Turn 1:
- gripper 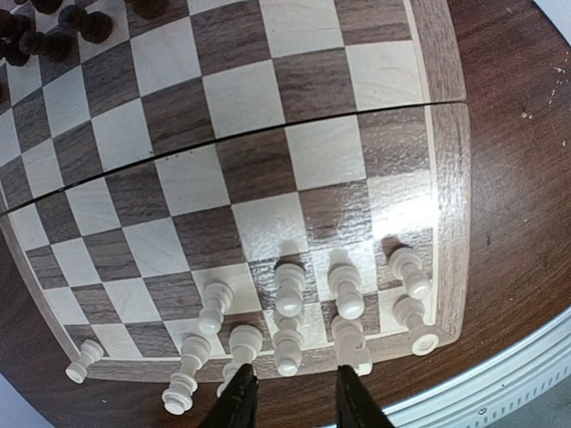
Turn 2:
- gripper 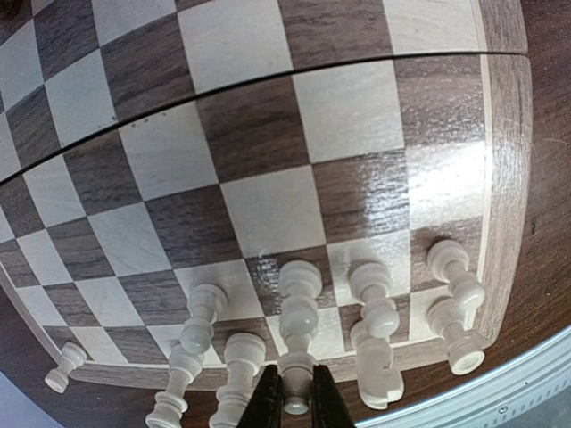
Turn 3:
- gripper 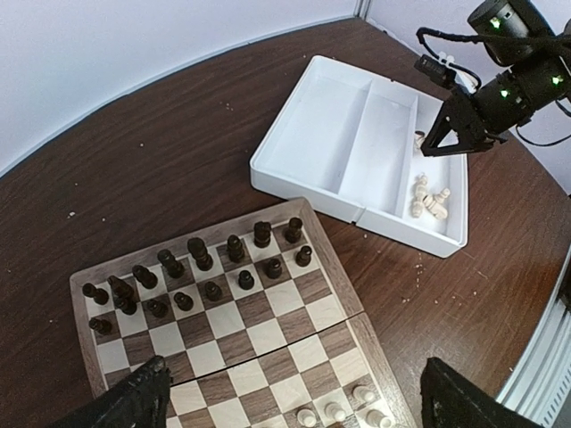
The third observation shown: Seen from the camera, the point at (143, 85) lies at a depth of 447 millimeters.
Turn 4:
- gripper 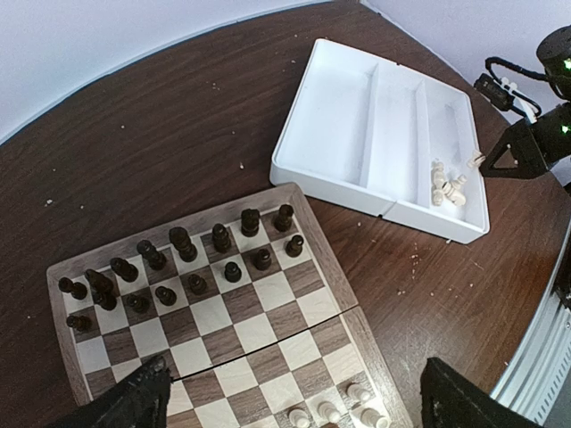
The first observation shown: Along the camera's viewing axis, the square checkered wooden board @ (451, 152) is 123 millimeters out.
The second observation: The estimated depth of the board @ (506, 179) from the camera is 92 millimeters.
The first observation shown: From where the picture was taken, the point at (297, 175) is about 128 millimeters away.
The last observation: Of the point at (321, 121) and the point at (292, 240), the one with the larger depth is the point at (321, 121).
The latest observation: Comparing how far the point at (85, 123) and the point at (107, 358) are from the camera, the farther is the point at (85, 123).
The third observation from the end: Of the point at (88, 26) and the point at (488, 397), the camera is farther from the point at (488, 397).
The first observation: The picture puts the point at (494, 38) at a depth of 124 millimeters.
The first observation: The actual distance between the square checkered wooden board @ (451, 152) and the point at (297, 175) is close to 72 millimeters.
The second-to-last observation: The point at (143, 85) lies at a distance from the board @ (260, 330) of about 451 millimeters.
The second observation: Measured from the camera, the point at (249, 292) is 116 millimeters away.
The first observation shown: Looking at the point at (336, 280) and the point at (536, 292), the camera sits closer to the point at (336, 280).
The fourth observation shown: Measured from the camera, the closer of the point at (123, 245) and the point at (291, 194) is the point at (123, 245).
